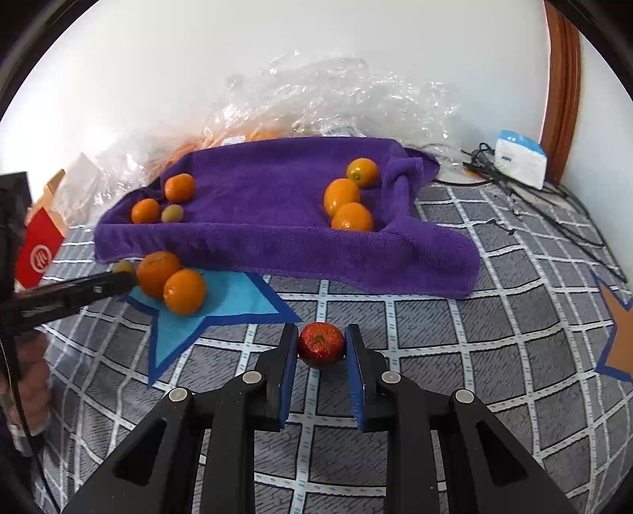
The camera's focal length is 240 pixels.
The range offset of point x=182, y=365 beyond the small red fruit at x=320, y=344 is 0.8 inches.
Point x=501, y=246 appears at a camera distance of 6.5 inches.
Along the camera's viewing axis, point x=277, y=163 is 12.3 inches out.
